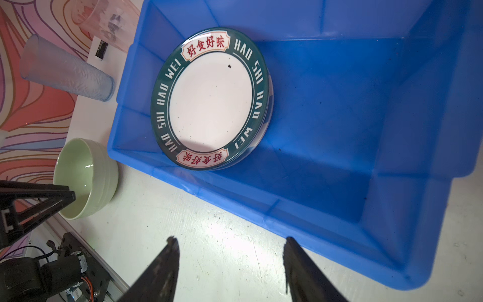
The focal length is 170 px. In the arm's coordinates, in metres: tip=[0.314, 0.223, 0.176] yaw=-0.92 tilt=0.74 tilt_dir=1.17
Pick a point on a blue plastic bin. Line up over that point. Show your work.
Blue plastic bin: pixel (343, 180)
Where the gripper would land: (259, 220)
Error right in the image ≈ 0.081 m
Error up in the image ≈ 0.032 m
Image right, in the arm's axes = (cos(yaw), sin(yaw)) = (cos(-0.92), sin(-0.92)) = (0.606, -0.796)
Image up, in the arm's axes = (-sin(yaw), cos(yaw)) = (0.796, 0.606)
Move = error right × image right + error up × image up = 0.081 × (0.606, -0.796) + 0.032 × (0.796, 0.606) = (0.075, -0.045) m
Target = tip + move = (0.314, 0.223) + (0.075, -0.045) = (0.389, 0.178) m
Distance to move = √(0.075² + (-0.045)²) = 0.087 m
Lined up before the move (within 0.02 m)? 0.087 ≥ 0.02, so no
